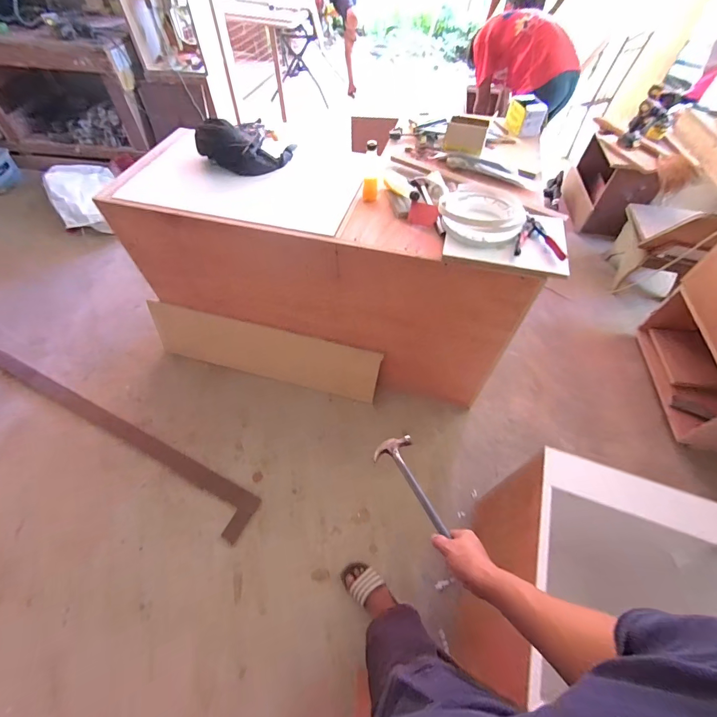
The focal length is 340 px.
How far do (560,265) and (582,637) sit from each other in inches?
32.94

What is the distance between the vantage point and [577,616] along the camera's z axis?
16.00 inches

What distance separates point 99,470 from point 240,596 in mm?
759

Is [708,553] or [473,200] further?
[473,200]

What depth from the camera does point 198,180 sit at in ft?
3.869

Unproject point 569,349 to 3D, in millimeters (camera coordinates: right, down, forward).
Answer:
(996, -43, 1625)

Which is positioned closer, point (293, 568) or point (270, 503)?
point (293, 568)

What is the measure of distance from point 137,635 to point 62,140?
8.127ft

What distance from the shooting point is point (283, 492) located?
4.344 ft

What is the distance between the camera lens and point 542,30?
1423 millimetres

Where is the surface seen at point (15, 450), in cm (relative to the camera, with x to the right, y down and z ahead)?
(-138.5, 37.3, 138.9)

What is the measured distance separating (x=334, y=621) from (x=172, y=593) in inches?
21.26

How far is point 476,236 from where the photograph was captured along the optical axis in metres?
0.967

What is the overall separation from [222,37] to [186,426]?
219.0cm

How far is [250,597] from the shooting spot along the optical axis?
3.649 feet

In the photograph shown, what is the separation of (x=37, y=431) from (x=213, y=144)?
135.3 centimetres

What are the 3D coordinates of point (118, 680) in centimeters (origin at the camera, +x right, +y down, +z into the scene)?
(-69.0, 92.4, 98.7)

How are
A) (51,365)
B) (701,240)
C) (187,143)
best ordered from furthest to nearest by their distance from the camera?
(51,365)
(701,240)
(187,143)

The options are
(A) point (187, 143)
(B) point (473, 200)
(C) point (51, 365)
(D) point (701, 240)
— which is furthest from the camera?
(C) point (51, 365)

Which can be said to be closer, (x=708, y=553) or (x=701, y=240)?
(x=708, y=553)

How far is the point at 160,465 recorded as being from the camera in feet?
4.450

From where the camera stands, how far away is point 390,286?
1.161m

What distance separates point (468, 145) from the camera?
3.793 feet
